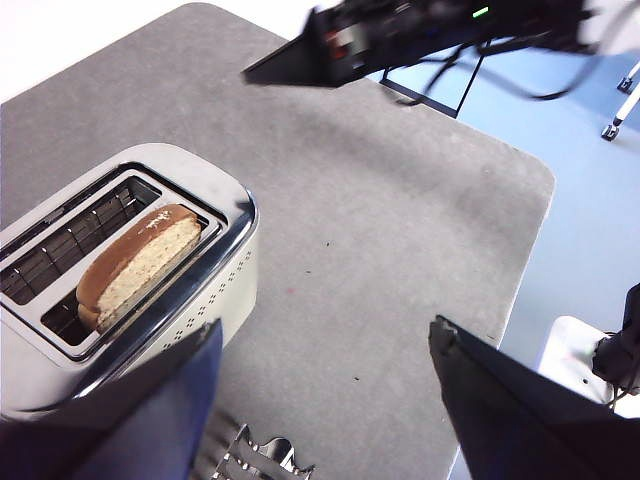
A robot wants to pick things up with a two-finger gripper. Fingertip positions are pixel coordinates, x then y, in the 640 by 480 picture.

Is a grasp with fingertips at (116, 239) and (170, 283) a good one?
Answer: Yes

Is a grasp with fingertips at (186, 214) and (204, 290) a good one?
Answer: No

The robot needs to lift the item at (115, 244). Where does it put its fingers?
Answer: [[127, 227], [145, 307]]

